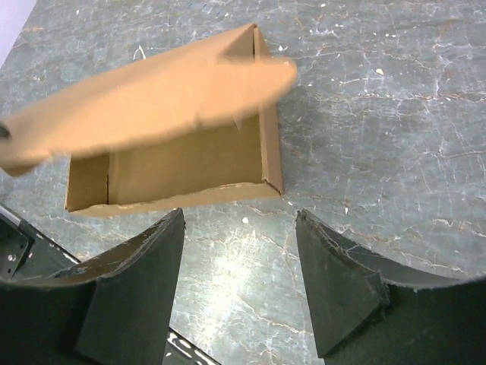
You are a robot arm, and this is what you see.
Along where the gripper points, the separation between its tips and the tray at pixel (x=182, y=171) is 174 millimetres.
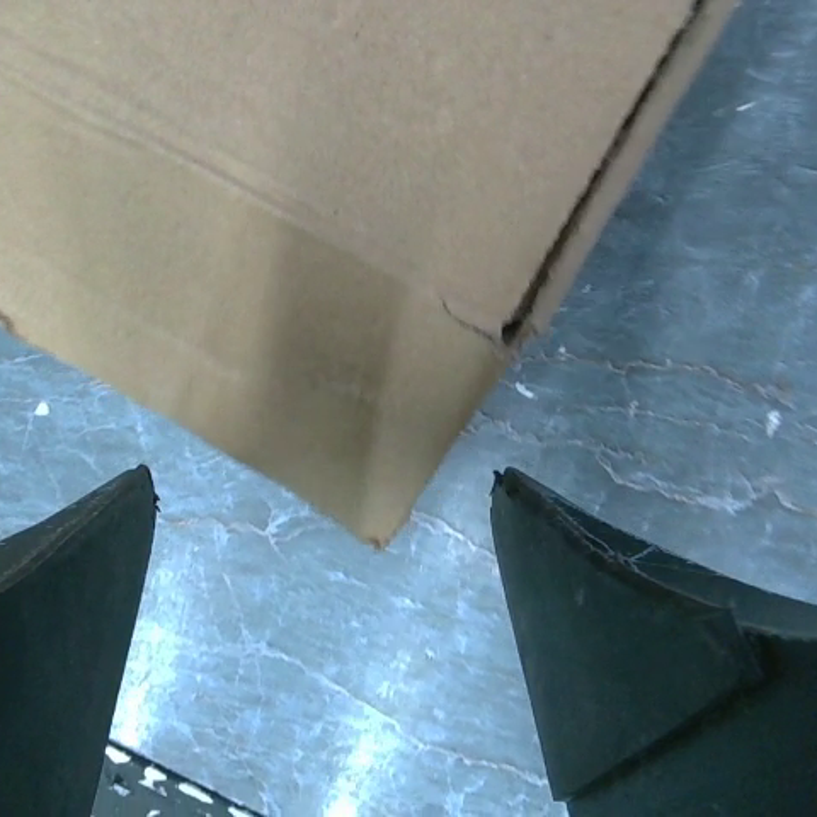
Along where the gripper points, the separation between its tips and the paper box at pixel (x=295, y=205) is 16 millimetres.
